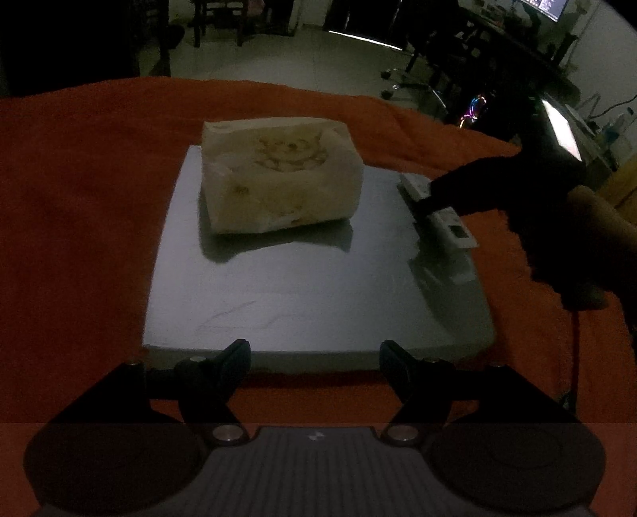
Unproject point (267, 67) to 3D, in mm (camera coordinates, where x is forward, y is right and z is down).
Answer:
(1437, -283, -1283)

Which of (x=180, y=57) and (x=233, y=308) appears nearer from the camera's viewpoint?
(x=233, y=308)

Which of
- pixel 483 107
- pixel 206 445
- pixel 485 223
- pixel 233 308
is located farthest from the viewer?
pixel 483 107

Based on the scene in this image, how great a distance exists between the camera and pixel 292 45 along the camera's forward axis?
167.9 cm

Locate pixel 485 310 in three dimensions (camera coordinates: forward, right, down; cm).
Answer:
(30.4, 19.6, 3.3)

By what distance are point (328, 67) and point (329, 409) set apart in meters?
1.973

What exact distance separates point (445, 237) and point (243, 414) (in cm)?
27.6

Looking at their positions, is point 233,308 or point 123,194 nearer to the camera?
point 233,308

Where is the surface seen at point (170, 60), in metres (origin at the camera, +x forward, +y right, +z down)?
(1.367, -0.929, -1.430)

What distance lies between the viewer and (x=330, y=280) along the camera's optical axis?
273 millimetres

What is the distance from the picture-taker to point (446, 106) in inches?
52.59

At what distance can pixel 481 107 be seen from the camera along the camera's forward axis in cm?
93.7

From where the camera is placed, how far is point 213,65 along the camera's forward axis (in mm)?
1374

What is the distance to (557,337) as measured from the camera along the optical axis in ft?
1.187

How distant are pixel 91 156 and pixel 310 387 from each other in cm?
43.5

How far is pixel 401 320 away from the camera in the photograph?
0.891 feet

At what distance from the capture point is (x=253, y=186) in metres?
0.238

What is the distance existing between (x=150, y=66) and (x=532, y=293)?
62.49 inches

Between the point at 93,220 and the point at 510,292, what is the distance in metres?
0.566

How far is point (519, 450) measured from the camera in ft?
0.148

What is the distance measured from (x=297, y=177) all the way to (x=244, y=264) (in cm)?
8.9

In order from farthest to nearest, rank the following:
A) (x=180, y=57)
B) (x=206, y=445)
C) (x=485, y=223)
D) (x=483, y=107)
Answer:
(x=180, y=57) → (x=483, y=107) → (x=485, y=223) → (x=206, y=445)
